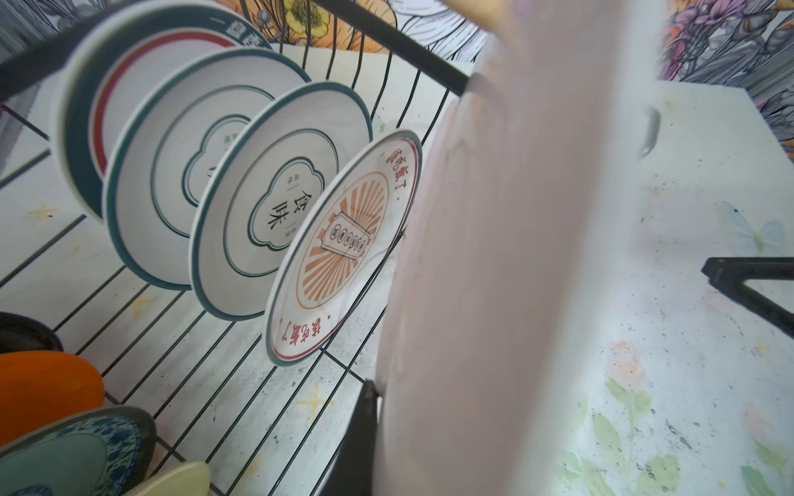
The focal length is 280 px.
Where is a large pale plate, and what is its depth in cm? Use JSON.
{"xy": [354, 222], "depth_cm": 20.6}
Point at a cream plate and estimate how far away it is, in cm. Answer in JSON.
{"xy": [312, 129], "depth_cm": 19.6}
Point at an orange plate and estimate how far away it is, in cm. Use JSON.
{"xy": [56, 370], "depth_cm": 17.8}
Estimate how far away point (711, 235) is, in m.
0.388
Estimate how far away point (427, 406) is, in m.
0.100
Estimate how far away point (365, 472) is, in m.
0.060
